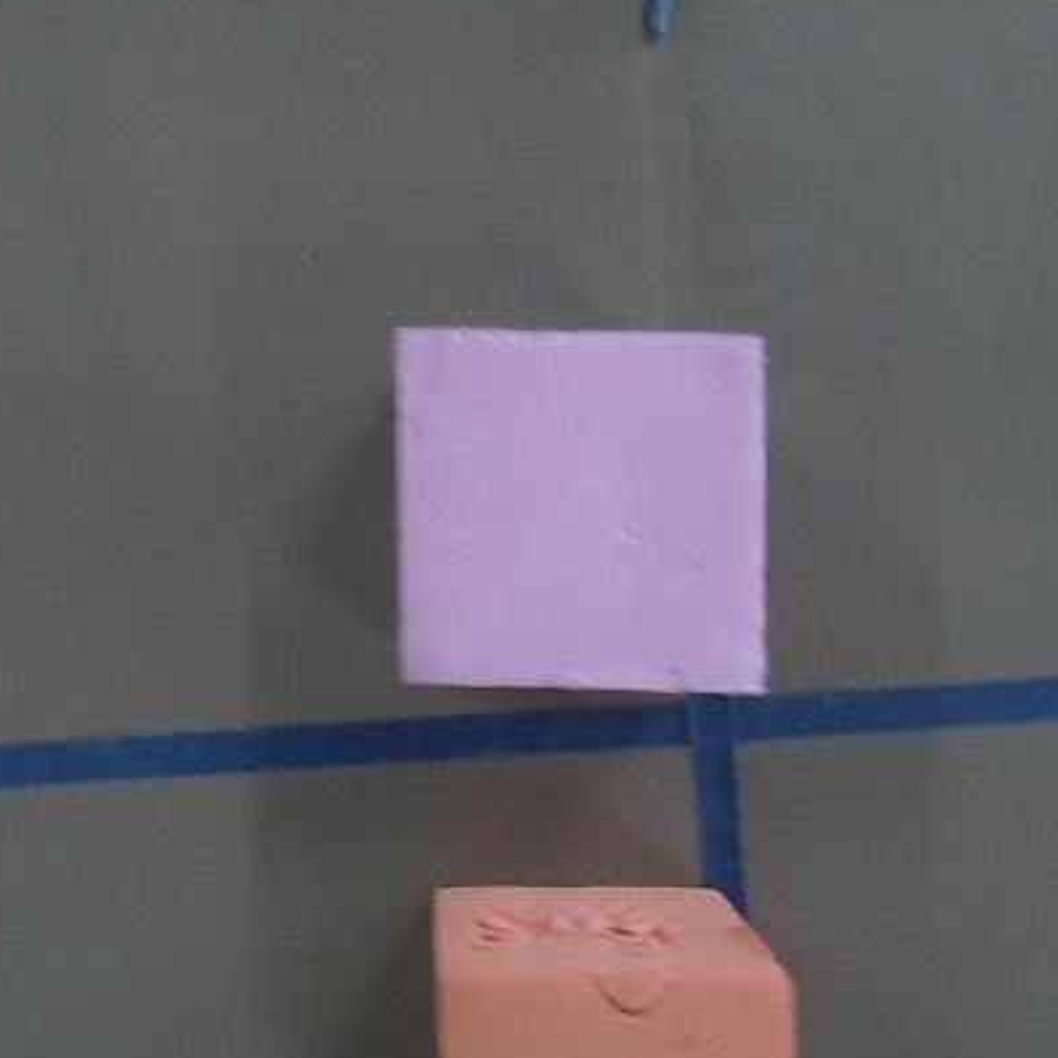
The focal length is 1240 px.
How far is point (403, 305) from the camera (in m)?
0.269
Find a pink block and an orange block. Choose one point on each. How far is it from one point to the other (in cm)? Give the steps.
Pink block: at (579, 470), depth ≈ 21.1 cm
Orange block: at (616, 1019), depth ≈ 21.5 cm
Offset across the image ≈ 9.5 cm
Depth offset = 21.5 - 21.1 = 0.4 cm
Total distance = √(offset across the image² + depth offset²) = √(9.5² + 0.4²) = 9.5 cm
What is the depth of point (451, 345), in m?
0.210
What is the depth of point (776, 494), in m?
0.271
